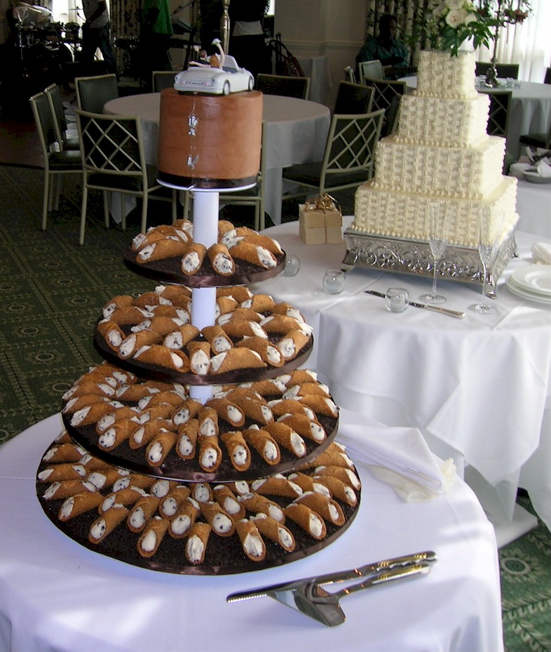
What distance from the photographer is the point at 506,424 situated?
2.24m

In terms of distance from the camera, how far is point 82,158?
5.19 m

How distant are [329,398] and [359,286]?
3.48ft

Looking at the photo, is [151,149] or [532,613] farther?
[151,149]

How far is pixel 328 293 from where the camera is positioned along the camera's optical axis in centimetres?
243

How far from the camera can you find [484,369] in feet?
7.18

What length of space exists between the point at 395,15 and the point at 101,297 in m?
6.93

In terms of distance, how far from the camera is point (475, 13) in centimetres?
230

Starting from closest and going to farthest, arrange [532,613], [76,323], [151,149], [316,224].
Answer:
[532,613]
[316,224]
[76,323]
[151,149]

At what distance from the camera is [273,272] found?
1.36 m

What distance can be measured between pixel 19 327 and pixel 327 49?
292 inches

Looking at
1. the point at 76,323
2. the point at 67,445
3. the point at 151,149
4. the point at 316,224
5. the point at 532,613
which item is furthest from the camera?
the point at 151,149

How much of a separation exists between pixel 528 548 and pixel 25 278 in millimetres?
3477

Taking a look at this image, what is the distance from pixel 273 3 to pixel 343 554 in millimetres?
12857

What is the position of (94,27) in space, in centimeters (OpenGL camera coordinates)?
(-251, 415, -1045)

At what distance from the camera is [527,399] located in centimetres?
222

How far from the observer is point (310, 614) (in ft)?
3.86

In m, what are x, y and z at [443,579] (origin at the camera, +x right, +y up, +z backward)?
(0.28, -0.43, -1.27)

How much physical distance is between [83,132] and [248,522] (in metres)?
4.26

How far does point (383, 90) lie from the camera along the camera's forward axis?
21.8 feet

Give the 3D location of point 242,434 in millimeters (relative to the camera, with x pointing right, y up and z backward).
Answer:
(-58, -190, -1324)

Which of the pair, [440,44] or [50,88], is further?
[50,88]

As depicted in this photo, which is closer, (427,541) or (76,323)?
(427,541)
